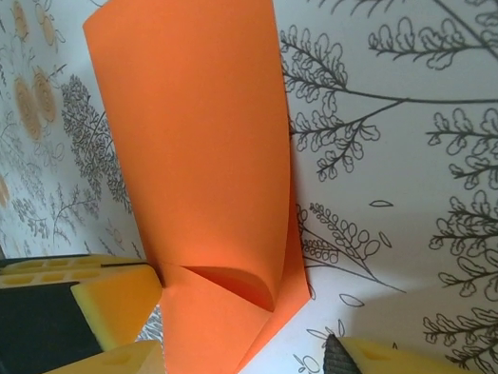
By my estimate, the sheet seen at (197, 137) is 11.3 cm from the camera.
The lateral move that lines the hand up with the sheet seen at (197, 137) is 1.5 cm to the left.
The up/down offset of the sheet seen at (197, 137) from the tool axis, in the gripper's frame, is 4.5 cm up.
